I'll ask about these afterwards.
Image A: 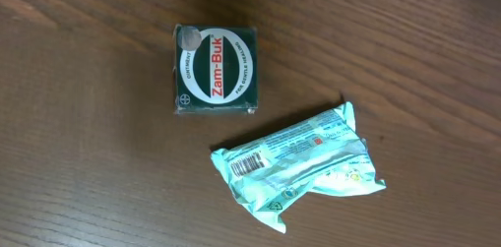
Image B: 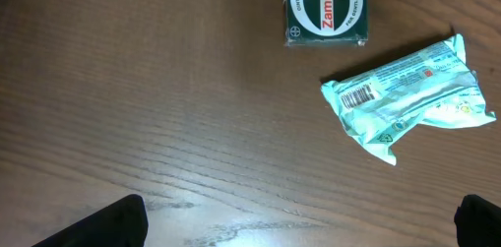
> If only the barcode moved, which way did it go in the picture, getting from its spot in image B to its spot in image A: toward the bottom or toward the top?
toward the bottom
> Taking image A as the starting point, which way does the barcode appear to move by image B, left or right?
right
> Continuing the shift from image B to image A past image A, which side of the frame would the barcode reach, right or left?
left
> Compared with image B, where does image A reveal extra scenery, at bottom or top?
top
